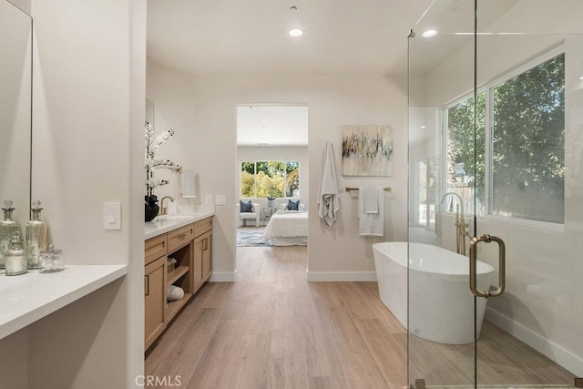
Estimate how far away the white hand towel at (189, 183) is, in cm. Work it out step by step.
Edge pixels: (188, 168), (188, 198)
True span ≈ 38.2 cm
Span in pixels = 198 − 168 = 30 px
Focal length ≈ 280 px
Depth = focal length × true span / span in pixels = 280 × 38.2 / 30 = 356.5 cm
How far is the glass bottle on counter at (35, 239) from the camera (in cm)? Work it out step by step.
Edge pixels: (36, 199), (36, 269)
True span ≈ 28.4 cm
Span in pixels = 269 − 199 = 70 px
Depth = focal length × true span / span in pixels = 280 × 28.4 / 70 = 113.6 cm
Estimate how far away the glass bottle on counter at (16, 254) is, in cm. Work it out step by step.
Edge pixels: (15, 232), (17, 275)
True span ≈ 16.5 cm
Span in pixels = √((17 − 15)² + (275 − 232)²) = 43 px
Depth = focal length × true span / span in pixels = 280 × 16.5 / 43 = 107.4 cm
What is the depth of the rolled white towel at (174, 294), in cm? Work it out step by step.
Edge pixels: (166, 293), (184, 293)
True span ≈ 16.3 cm
Span in pixels = 184 − 166 = 18 px
Depth = focal length × true span / span in pixels = 280 × 16.3 / 18 = 253.6 cm
